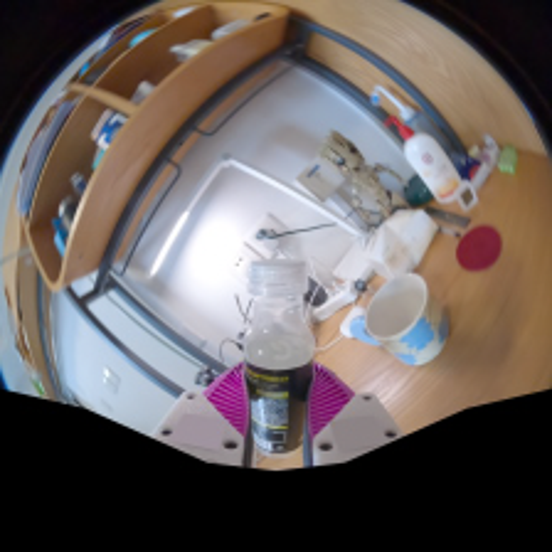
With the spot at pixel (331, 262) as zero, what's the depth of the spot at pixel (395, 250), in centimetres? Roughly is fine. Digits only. -24
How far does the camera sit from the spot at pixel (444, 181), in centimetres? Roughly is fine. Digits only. 27
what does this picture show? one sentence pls A fisheye wrist-camera view of a gripper holding a clear bottle with a dark label, with a paper cup, a red disc and a wooden shelf around it.
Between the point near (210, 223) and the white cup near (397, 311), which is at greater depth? point near (210, 223)
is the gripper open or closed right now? Closed around a bottle
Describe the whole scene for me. A gripper with magenta ribbed fingers is holding a clear bottle with a dark label over a cluttered workspace. A blue-patterned paper cup, a flat red disc, crumpled white material and a white bottle with a red top sit on a wooden surface to the right. A wooden shelf unit full of assorted items is at the upper left.
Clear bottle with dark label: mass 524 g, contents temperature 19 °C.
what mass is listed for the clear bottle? 524 g
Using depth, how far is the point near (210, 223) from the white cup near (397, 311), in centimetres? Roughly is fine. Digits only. 47
